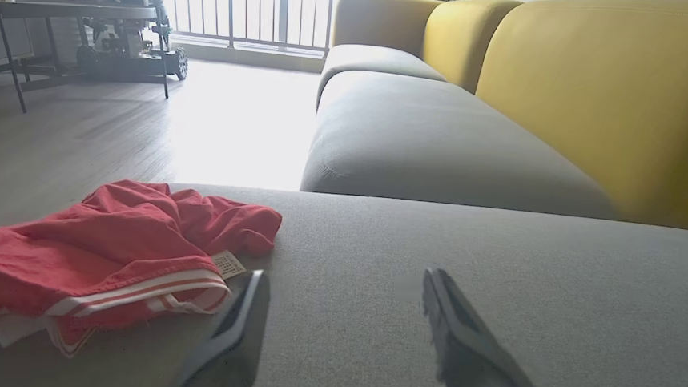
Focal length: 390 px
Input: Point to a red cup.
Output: I don't see the red cup anywhere in the frame.
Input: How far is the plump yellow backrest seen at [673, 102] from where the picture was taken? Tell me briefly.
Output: Looks like 67.6 centimetres.
